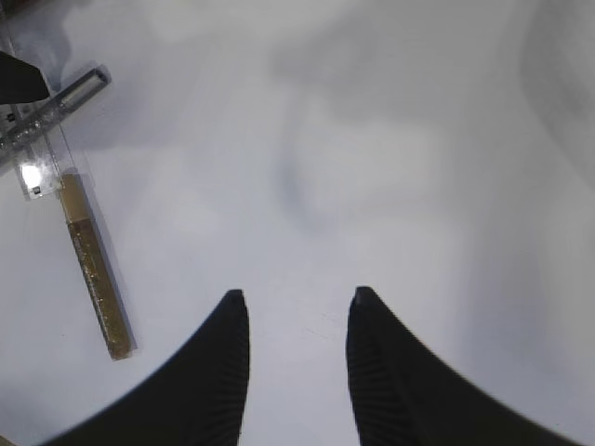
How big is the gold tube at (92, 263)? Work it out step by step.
Actual size ≈ 12.9 cm
Endpoints: (64, 174), (122, 358)
Apparent size = sqrt((122 - 64)^2 + (358 - 174)^2) = 193 px
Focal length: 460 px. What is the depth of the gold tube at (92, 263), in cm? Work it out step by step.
Distance = focal length * actual size / apparent size = 460 * 12.9 / 193 = 30.7 cm
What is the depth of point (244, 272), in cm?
30.5
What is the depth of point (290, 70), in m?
0.29
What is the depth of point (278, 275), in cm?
30.2
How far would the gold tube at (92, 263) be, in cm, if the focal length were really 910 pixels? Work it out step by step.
Distance = focal length * actual size / apparent size = 910 * 12.9 / 193 = 60.8 cm
